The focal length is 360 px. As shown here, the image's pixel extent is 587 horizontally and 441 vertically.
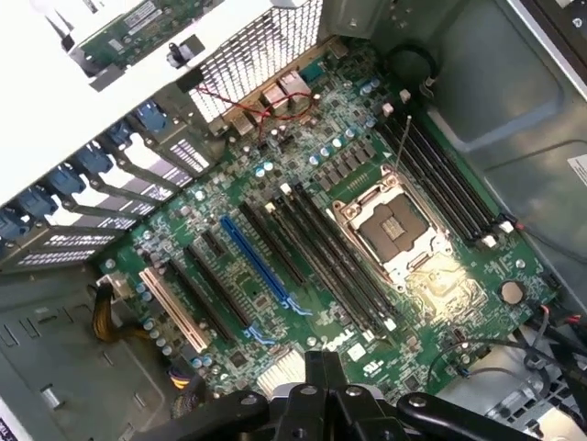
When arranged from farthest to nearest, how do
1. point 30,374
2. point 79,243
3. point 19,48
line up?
point 19,48 → point 79,243 → point 30,374

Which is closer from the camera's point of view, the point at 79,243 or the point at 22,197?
the point at 22,197

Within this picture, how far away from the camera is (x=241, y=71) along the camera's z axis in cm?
25.2

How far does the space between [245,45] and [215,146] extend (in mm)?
113

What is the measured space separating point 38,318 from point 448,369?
326 mm

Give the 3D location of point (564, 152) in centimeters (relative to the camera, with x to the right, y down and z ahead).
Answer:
(17.6, -4.7, 23.1)

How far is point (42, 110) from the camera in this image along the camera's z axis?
1.124ft

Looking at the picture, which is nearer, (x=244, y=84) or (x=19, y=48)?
(x=244, y=84)

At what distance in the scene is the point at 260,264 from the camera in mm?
316

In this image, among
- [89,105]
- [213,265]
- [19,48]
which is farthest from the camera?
[19,48]

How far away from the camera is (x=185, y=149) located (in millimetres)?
248

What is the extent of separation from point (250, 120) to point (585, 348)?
37.5 centimetres

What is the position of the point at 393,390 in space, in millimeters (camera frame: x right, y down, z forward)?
(91, 148, 322)

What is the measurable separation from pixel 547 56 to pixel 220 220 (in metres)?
0.253

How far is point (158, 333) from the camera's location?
31.2 centimetres

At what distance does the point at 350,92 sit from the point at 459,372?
270 mm

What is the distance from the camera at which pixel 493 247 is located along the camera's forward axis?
329mm

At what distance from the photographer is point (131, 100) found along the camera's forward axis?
17.6 centimetres

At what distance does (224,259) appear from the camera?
0.325 metres

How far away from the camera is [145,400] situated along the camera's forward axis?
10.53 inches

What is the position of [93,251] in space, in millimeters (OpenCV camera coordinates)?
(-170, 23, 305)

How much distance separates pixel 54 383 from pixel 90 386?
0.028 m

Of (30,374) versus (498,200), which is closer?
(30,374)
